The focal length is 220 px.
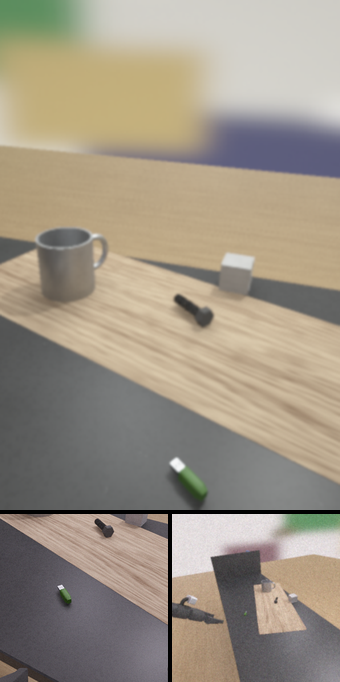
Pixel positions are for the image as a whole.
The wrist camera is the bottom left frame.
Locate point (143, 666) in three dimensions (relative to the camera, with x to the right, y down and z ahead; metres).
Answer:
(0.076, 0.087, 0.276)

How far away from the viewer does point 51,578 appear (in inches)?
16.03

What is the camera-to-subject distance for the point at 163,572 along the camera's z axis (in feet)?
1.410

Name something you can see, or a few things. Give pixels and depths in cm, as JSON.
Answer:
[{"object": "bolt", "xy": [105, 529], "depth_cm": 51.7}, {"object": "plug", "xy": [65, 594], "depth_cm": 35.6}]

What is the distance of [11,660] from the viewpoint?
0.290 meters

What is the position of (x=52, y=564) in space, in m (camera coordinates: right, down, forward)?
(-0.061, -0.065, 0.440)

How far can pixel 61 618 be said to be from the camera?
0.335m

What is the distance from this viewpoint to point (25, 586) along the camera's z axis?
15.29 inches

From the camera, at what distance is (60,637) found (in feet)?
1.015

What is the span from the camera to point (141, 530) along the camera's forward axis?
1.857ft

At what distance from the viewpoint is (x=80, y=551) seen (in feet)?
1.571
